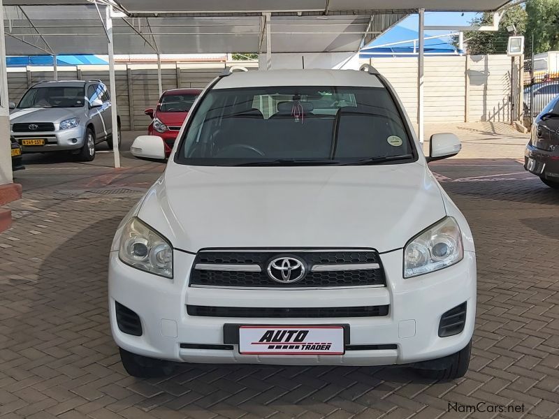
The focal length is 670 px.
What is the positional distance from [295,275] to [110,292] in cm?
95

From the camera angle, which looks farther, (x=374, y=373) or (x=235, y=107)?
(x=235, y=107)

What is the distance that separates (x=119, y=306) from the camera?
127 inches

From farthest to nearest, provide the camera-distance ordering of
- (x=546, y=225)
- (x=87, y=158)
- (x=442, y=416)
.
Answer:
1. (x=87, y=158)
2. (x=546, y=225)
3. (x=442, y=416)

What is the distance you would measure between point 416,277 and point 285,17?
1852 centimetres

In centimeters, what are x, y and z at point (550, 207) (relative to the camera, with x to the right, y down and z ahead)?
(356, -2, 880)

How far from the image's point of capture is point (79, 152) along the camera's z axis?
49.1 feet

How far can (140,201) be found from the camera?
12.5 ft

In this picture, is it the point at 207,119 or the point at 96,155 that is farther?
the point at 96,155

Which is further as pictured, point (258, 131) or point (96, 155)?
point (96, 155)

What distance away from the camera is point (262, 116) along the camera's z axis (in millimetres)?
4574

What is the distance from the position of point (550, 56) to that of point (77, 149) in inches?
893

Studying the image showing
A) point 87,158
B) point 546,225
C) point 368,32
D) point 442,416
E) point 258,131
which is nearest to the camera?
point 442,416

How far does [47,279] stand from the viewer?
18.9 feet

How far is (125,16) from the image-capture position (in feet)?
49.7

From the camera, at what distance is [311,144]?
4309 millimetres

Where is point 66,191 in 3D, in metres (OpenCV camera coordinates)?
(-3.40, -0.28, 10.66)

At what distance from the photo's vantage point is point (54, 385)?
12.1ft

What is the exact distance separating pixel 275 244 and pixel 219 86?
2.13 metres

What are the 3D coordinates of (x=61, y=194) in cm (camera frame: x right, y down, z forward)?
(-337, -23, 1038)

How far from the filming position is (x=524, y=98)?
82.4 ft

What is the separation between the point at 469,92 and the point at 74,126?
15.8 meters

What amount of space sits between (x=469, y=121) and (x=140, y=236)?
2344cm
